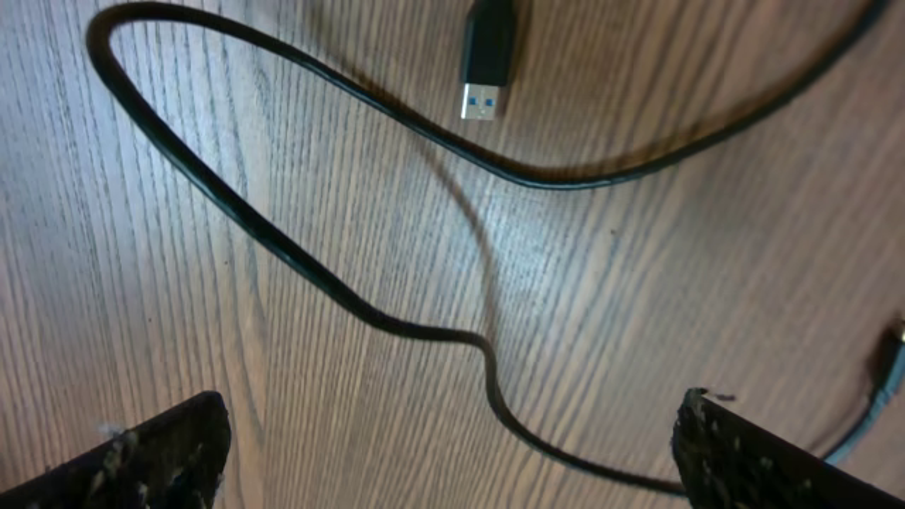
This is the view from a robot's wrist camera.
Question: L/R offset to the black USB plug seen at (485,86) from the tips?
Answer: right by 1.2 cm

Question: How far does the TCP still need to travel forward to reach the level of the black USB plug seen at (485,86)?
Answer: 10.2 cm

